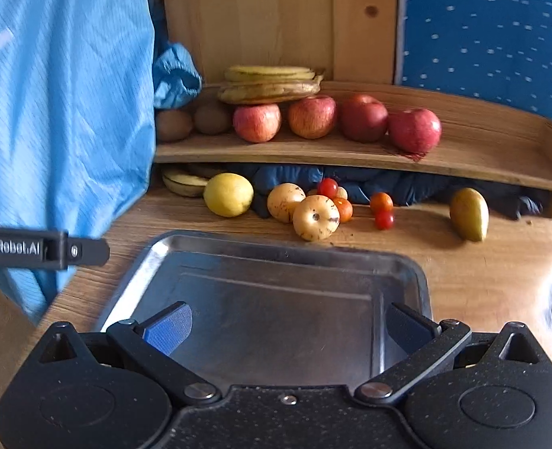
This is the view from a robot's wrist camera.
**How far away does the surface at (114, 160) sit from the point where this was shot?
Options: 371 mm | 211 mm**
371 mm

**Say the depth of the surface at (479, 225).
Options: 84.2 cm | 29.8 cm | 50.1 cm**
29.8 cm

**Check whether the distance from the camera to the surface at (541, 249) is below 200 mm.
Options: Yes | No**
No

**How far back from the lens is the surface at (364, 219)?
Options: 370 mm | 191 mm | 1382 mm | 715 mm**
370 mm

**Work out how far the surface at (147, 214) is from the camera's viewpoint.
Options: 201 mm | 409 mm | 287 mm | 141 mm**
409 mm

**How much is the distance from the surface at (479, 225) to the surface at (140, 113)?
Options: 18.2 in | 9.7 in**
18.2 in

